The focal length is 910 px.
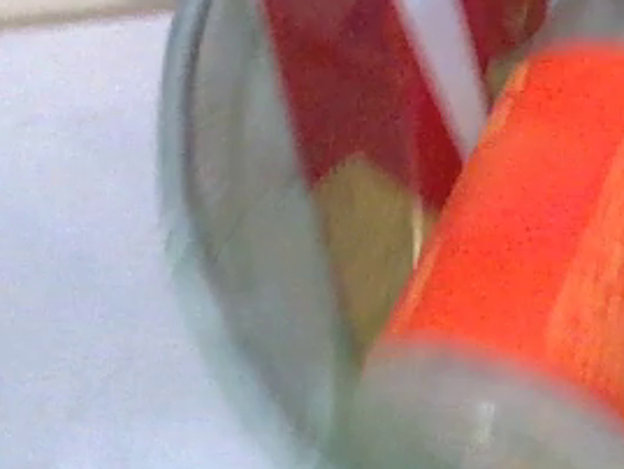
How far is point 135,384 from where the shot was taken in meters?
0.498

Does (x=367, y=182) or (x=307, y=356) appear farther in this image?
(x=367, y=182)

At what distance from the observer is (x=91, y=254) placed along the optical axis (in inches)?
21.05

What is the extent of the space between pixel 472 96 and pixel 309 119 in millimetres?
42

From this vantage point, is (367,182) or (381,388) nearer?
(381,388)

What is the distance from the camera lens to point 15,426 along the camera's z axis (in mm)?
508

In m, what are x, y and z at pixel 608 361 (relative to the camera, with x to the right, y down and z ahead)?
(0.050, 0.021, 0.150)

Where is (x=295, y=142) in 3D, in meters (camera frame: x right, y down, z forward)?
(-0.004, -0.024, 0.236)

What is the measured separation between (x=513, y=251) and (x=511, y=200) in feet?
0.039

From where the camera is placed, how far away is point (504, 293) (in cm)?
15.6

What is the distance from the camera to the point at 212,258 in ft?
0.646

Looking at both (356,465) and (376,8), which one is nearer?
(356,465)

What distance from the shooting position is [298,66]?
8.77 inches

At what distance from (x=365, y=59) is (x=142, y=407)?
32.7 centimetres

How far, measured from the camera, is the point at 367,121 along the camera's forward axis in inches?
8.61

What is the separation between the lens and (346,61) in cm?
21.3

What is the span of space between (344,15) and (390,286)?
0.233 ft

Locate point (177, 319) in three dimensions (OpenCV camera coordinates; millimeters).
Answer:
(-72, 46, 505)

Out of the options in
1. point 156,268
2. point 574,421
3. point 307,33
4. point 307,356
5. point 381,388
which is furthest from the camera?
point 156,268

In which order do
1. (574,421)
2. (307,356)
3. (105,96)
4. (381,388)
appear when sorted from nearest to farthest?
(574,421) → (381,388) → (307,356) → (105,96)

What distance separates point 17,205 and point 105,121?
0.072 m

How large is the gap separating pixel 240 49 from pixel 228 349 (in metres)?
0.081

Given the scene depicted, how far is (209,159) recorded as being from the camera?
0.212 m
